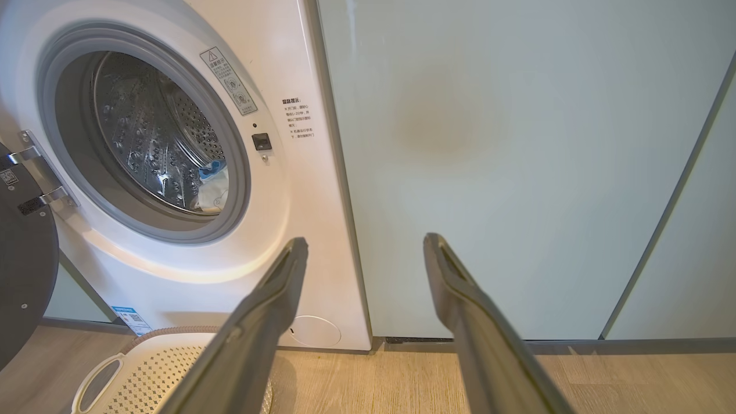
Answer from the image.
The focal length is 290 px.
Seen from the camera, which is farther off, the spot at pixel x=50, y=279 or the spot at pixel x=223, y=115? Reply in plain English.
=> Of the spot at pixel x=50, y=279 and the spot at pixel x=223, y=115, the camera is farther from the spot at pixel x=50, y=279.
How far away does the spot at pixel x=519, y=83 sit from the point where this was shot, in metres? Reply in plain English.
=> The depth of the spot at pixel x=519, y=83 is 0.296 m.
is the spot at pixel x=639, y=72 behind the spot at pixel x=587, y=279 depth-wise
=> no
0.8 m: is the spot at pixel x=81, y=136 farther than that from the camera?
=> no
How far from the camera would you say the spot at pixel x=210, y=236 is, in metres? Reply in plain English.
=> In camera coordinates, the spot at pixel x=210, y=236 has a depth of 0.483 m.
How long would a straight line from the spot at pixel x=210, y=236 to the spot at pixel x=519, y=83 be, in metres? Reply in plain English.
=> The estimated distance from the spot at pixel x=519, y=83 to the spot at pixel x=210, y=236 is 0.502 m.
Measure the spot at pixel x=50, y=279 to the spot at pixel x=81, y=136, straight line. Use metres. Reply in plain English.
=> Measured point to point, the spot at pixel x=50, y=279 and the spot at pixel x=81, y=136 are 0.247 m apart.
